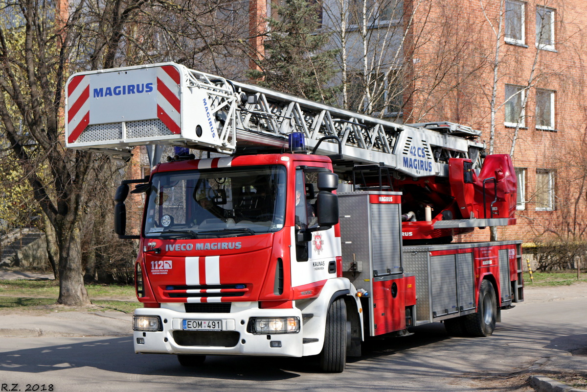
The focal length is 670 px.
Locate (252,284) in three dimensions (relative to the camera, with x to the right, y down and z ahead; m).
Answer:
(-0.46, 0.98, 7.44)

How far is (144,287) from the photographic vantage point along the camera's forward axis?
7.95 m

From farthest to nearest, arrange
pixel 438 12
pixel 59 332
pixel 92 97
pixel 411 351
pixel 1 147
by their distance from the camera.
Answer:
pixel 438 12
pixel 1 147
pixel 59 332
pixel 411 351
pixel 92 97

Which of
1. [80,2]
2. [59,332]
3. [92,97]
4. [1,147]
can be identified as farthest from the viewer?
[1,147]

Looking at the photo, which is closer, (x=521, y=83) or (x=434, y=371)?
(x=434, y=371)

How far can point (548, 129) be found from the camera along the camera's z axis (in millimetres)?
27234

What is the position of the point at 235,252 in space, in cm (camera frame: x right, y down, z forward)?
(-65, 63, 750)

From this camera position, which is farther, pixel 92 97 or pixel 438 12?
pixel 438 12

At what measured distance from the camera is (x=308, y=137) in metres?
9.23

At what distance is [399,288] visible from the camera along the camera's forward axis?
30.9ft

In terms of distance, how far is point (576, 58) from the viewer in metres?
27.3

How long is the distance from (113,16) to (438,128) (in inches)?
290

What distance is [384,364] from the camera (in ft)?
29.9

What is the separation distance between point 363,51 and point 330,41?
1.94 m

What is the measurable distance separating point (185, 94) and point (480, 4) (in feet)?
62.5

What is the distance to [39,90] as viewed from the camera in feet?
49.5

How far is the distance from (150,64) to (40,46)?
29.9 ft

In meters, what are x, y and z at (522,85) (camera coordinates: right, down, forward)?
(8.77, -4.23, 25.77)

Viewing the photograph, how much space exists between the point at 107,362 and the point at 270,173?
373 cm

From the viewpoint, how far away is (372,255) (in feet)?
29.0

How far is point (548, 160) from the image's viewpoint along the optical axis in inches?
1059

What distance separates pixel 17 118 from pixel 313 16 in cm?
954

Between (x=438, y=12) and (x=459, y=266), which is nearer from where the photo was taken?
(x=459, y=266)
